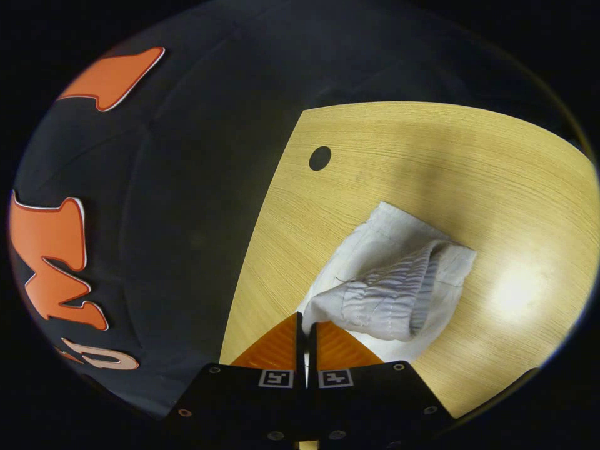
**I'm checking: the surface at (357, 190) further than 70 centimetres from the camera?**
No.

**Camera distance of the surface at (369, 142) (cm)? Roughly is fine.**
28 centimetres.

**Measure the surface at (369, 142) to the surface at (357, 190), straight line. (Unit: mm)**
96 millimetres.

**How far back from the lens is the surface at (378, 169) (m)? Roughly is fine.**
0.27 metres.

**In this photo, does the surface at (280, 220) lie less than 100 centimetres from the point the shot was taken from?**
Yes.

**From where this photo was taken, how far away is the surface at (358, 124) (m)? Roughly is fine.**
0.31 metres.

